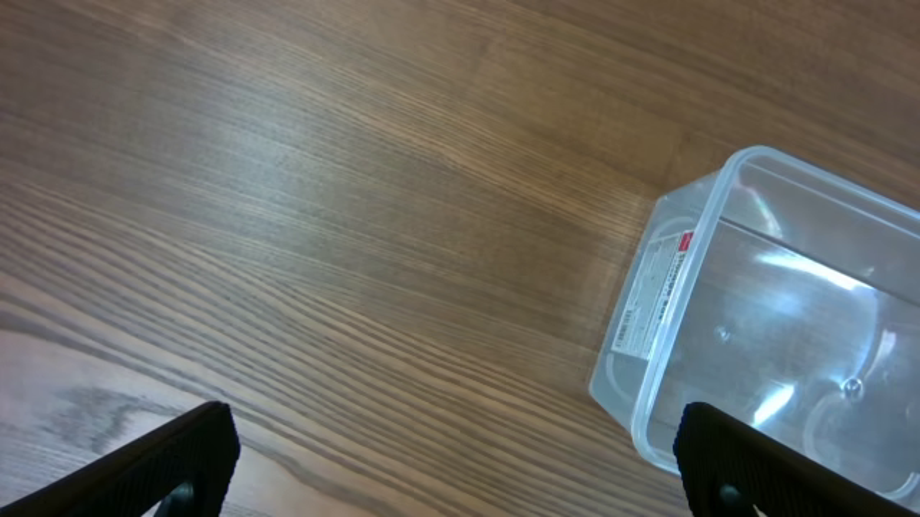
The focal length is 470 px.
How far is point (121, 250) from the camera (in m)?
0.311
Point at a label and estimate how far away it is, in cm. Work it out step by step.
Location: (666, 250)
Opposite edges: (628, 354), (671, 235)
Size in pixels = √((671 - 628)² + (354 - 235)²) = 127 px
Physical size ≈ 7.6 cm
Depth = focal length · physical size / size in pixels = 470 · 7.6 / 127 = 28.1 cm
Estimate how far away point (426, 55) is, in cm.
33.6
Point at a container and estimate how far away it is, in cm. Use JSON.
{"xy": [765, 323], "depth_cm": 35.5}
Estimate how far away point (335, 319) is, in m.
0.324
